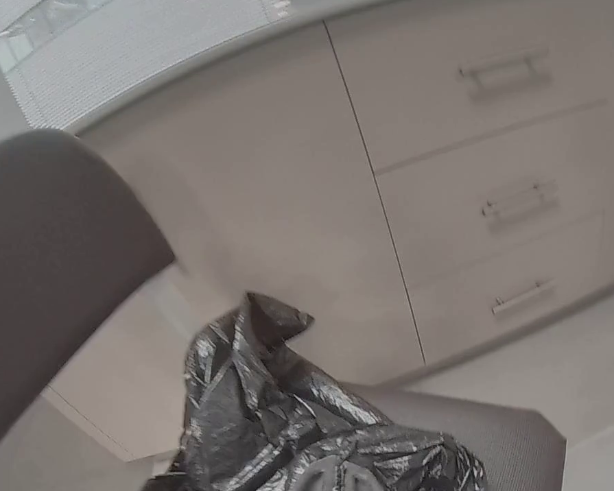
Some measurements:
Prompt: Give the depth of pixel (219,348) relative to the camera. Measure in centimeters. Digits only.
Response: 30.7

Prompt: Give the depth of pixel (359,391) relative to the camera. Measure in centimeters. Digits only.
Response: 33.4

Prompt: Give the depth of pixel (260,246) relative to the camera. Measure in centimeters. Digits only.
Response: 53.9

